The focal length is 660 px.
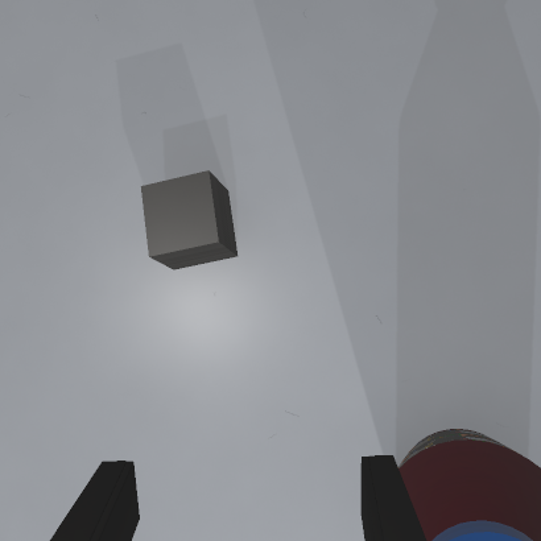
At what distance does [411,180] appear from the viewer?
32.7 centimetres

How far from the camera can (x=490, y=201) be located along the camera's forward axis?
316mm

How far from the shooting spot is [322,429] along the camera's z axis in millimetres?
313

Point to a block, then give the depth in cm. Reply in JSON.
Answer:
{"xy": [189, 221], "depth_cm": 31.8}

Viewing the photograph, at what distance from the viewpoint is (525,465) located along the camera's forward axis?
16.9cm

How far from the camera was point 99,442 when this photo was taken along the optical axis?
1.114 feet

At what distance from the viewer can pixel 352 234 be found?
32.9cm

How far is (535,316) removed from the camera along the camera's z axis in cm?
30.0

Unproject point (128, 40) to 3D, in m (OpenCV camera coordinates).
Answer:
(-0.080, -0.130, 0.384)

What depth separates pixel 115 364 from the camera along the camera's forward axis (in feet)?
1.14

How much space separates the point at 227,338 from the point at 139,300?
0.174 ft

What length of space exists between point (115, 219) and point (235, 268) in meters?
0.07

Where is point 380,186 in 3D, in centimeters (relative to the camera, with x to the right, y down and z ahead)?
(5.5, -4.2, 33.0)

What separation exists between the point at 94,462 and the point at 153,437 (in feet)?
0.11
